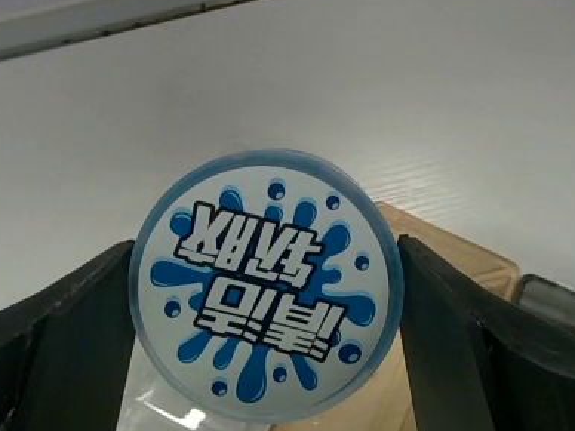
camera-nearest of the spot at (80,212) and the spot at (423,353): The spot at (423,353)
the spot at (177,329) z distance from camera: 137 millimetres
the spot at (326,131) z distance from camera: 373 millimetres
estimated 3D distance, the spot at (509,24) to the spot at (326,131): 144 millimetres
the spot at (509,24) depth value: 382 millimetres
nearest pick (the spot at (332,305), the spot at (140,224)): The spot at (332,305)
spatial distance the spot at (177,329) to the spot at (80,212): 255 millimetres
